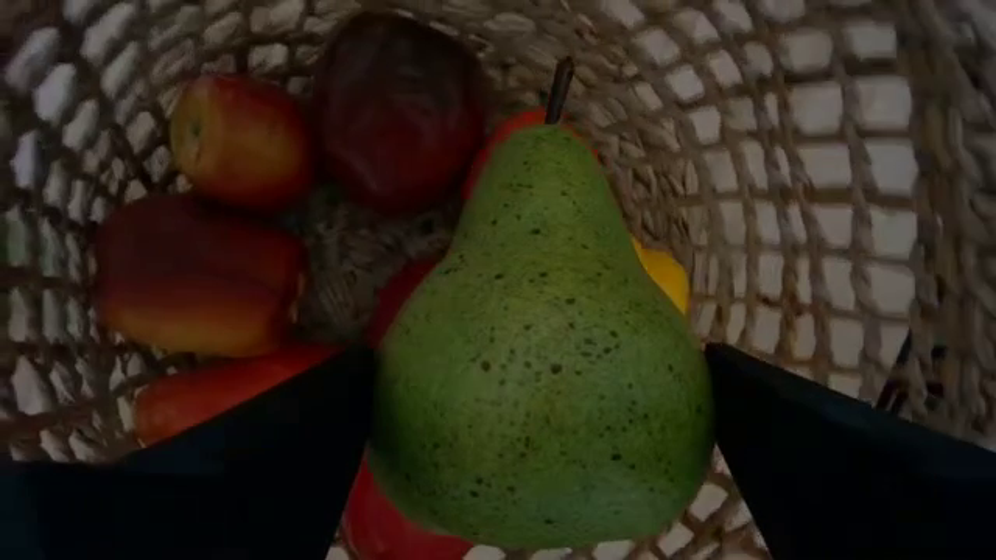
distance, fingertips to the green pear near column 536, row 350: 2.6 centimeters.
